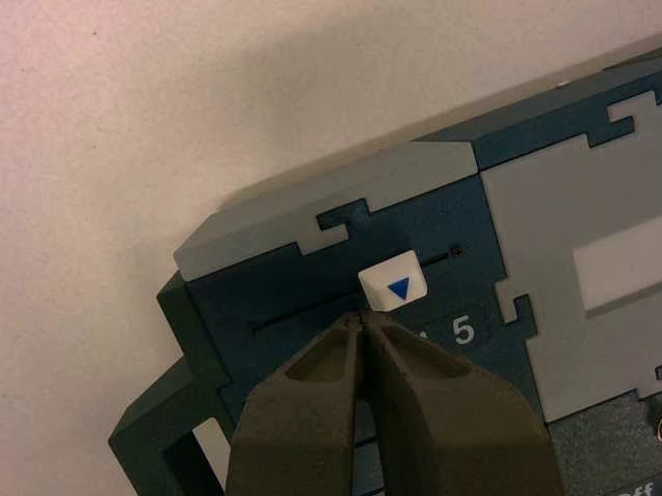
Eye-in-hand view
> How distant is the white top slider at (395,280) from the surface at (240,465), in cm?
Estimated: 8.3 centimetres.
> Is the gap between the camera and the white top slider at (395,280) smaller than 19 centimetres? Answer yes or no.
yes
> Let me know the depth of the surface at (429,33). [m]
0.212 metres from the camera.
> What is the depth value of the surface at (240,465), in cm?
The depth is 6.9 centimetres.
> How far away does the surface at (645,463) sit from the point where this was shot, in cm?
About 17.5 centimetres.
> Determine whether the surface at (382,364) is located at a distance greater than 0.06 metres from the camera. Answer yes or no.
yes
